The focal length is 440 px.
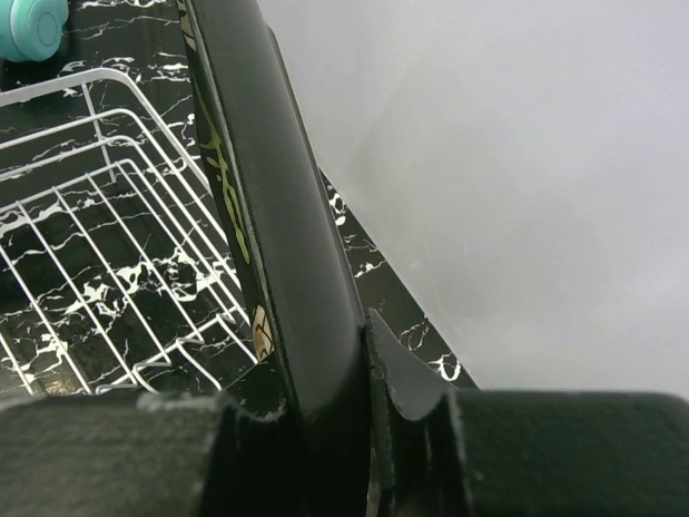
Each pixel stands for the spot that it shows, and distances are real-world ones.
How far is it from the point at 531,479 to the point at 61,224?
474 mm

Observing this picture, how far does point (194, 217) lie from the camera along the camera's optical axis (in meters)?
0.450

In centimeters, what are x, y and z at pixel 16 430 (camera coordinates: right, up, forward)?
(-2.5, -1.3, 3.2)

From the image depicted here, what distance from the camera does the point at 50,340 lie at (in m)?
0.360

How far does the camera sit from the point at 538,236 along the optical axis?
310mm

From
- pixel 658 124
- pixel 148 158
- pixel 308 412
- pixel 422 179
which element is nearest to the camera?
pixel 308 412

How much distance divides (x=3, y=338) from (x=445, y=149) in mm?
390

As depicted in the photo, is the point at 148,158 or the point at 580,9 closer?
the point at 580,9

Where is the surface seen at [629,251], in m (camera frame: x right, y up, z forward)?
(0.172, 0.004, 0.259)

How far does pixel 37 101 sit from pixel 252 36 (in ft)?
1.567

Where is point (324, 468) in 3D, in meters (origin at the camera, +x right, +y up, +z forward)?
(-0.004, -0.042, 0.087)

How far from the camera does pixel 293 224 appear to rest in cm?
9.9

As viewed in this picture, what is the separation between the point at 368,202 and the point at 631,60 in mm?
286

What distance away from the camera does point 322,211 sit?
0.107 m

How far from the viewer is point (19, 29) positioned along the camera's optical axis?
1.424ft

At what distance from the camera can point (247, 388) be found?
3.19 inches

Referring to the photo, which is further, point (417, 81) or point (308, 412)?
point (417, 81)

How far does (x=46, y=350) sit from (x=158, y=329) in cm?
8.7

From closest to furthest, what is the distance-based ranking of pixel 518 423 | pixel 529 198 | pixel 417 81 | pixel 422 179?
pixel 518 423 → pixel 529 198 → pixel 417 81 → pixel 422 179

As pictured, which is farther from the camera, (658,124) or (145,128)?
(145,128)

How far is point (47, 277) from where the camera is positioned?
38.3cm

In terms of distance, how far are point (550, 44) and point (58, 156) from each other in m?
0.449

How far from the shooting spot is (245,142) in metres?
0.100
